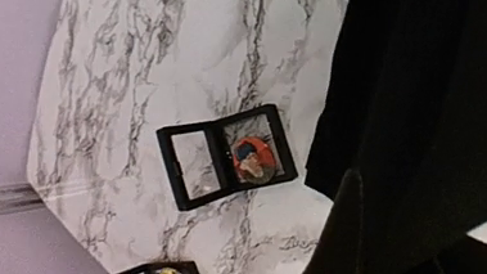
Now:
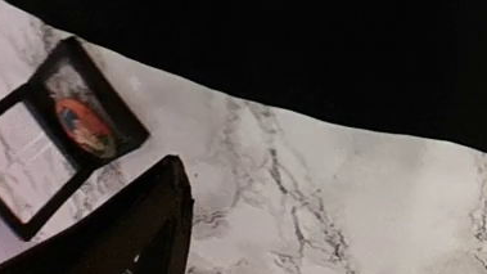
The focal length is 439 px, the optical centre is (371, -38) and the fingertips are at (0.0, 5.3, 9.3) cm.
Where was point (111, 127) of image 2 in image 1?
[276, 163]
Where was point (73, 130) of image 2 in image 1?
[243, 159]
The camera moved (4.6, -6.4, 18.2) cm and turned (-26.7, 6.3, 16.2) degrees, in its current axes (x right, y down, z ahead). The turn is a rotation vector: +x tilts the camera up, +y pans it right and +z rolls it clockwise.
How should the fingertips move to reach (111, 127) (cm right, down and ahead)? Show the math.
Same point in image 1: (276, 163)
Lens distortion: too large to triangulate
Depth ≈ 19.4 cm
Right of the camera ≈ -13.9 cm
Down from the camera ≈ 8.8 cm
From the fingertips = (right, down, depth) - fingertips = (-13.9, 8.8, 19.4) - (0.0, 5.3, 9.3) = (-13.9, 3.5, 10.1) cm
If I closed now, would that point be between the fingertips? no
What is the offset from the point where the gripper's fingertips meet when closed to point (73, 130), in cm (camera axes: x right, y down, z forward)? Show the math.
Same point in image 1: (243, 159)
Lens distortion: too large to triangulate
Depth ≈ 19.8 cm
Right of the camera ≈ -17.0 cm
Down from the camera ≈ 9.6 cm
From the fingertips = (right, down, depth) - fingertips = (-17.0, 9.6, 19.8) - (0.0, 5.3, 9.3) = (-17.0, 4.3, 10.5) cm
If I closed now, would that point be between the fingertips? no
